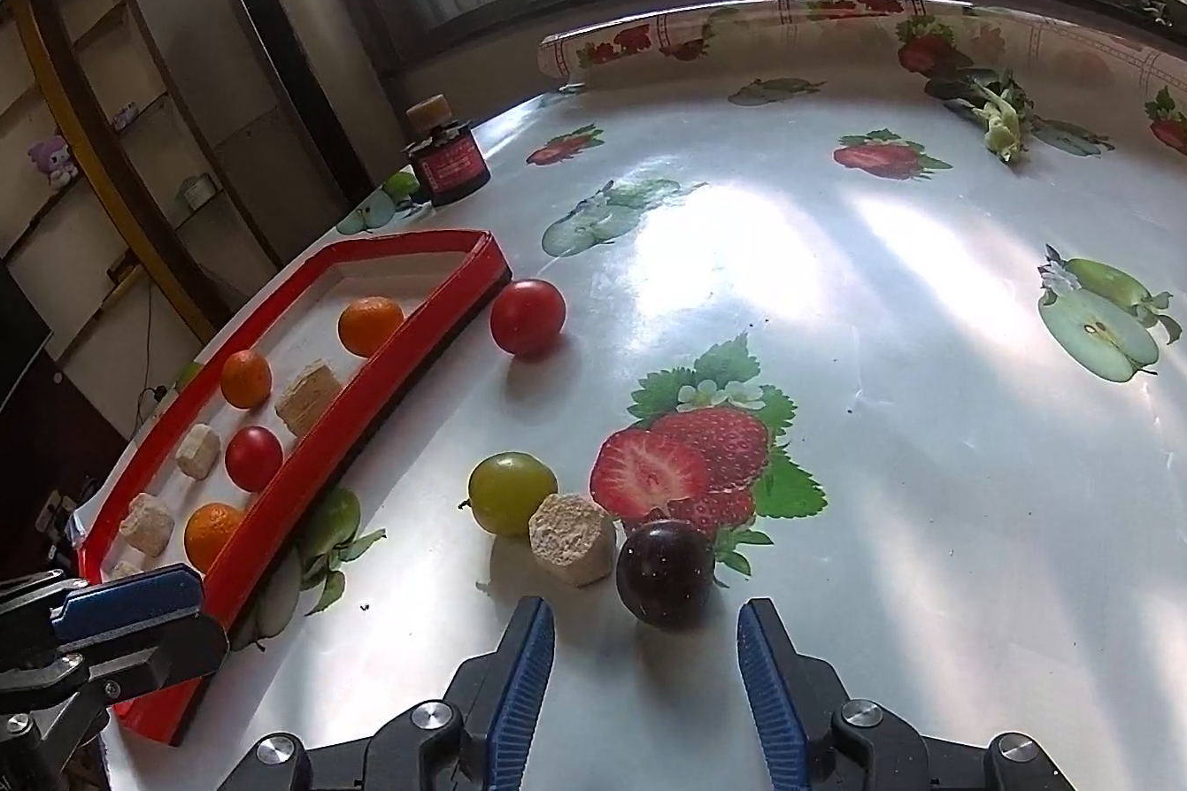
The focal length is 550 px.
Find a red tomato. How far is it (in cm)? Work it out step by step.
Pixel: (527, 311)
Endpoints: (489, 317), (565, 317)
Size in pixels = 565 - 489 = 76 px
Actual size ≈ 3.2 cm
Distance from the camera = focal length · actual size / size in pixels = 550 · 3.2 / 76 = 23.2 cm
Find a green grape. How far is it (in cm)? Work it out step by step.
Pixel: (507, 487)
Endpoints: (484, 529), (530, 455)
Size in pixels = √((530 - 484)² + (529 - 455)²) = 87 px
Actual size ≈ 2.7 cm
Distance from the camera = focal length · actual size / size in pixels = 550 · 2.7 / 87 = 17.1 cm
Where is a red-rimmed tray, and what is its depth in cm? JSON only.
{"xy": [389, 263], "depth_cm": 32.0}
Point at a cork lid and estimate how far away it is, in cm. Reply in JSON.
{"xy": [434, 111], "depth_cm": 34.0}
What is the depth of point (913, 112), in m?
0.321
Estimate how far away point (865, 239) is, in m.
0.224
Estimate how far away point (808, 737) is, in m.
0.074
